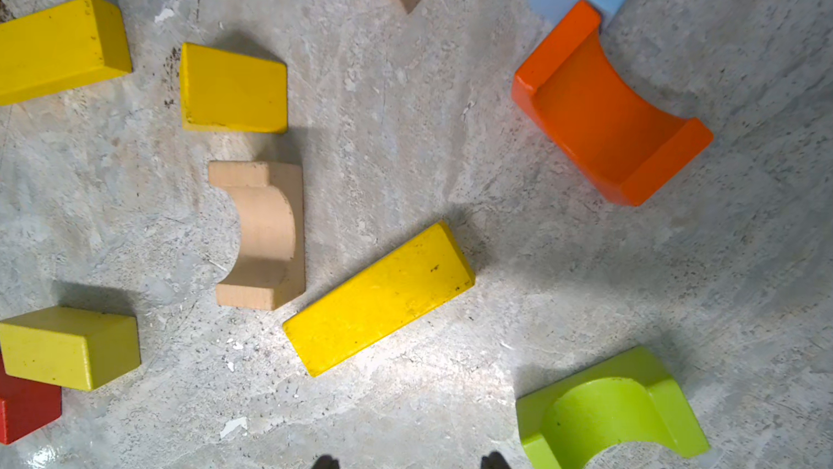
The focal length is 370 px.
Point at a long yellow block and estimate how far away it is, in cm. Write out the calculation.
Pixel: (426, 273)
Opposite edges: (296, 349), (460, 251)
Size in pixels = √((460 − 296)² + (349 − 251)²) = 191 px
Real size ≈ 8.9 cm
Depth = focal length × real size / size in pixels = 370 × 8.9 / 191 = 17.2 cm
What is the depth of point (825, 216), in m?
0.141
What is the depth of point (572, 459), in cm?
15.7
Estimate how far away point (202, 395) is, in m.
0.214
